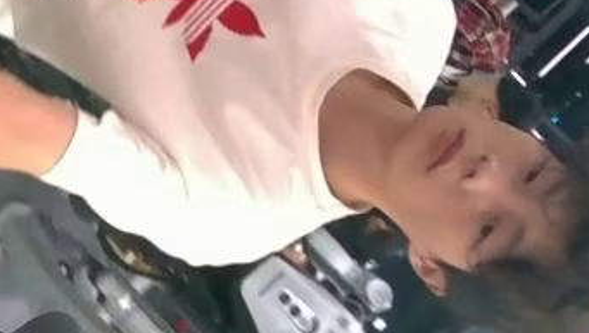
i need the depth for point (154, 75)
~78.0 cm.
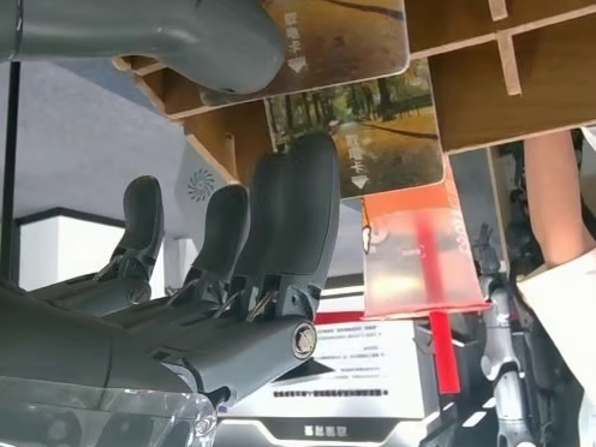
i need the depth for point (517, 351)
~177.1 cm.
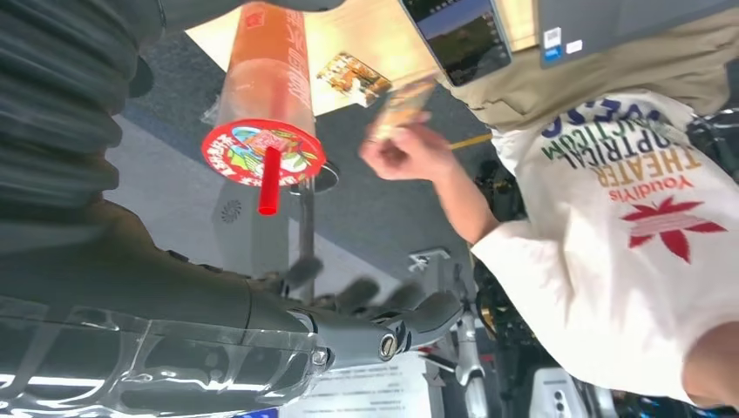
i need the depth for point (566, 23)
~39.4 cm.
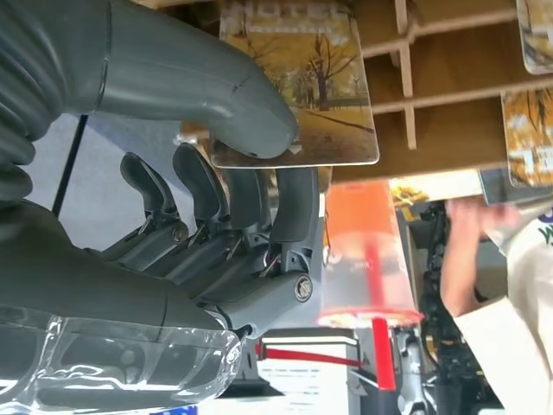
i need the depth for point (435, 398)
~164.7 cm.
